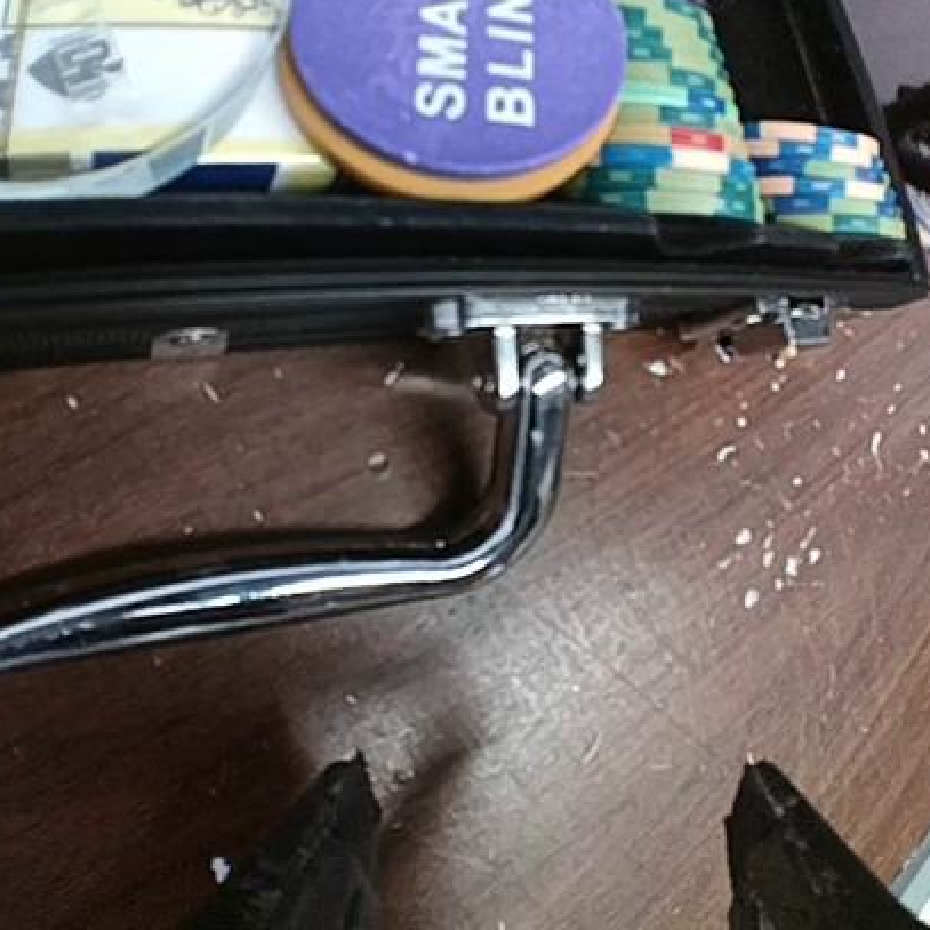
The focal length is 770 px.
Which direction of camera yaw, right or left, would bring the case handle closer to the middle of the image?
Left.
If a hook dragged the case handle horizontally until it reached the nearer side edge of the picture, would it move right or left?
Left.
